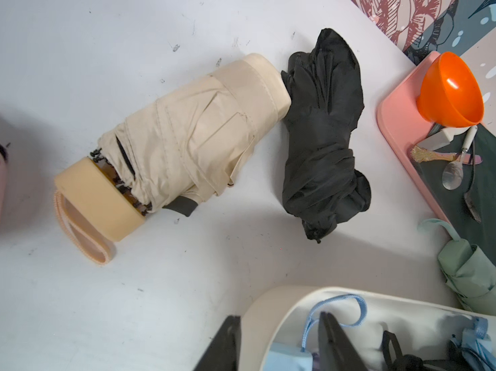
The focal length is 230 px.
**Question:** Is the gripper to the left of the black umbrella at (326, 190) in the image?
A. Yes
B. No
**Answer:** A. Yes

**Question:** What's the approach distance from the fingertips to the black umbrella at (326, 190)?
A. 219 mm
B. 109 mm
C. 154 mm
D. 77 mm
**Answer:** B. 109 mm

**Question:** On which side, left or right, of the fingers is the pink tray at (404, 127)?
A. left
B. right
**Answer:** B. right

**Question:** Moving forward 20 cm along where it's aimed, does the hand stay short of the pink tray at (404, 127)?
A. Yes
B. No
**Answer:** A. Yes

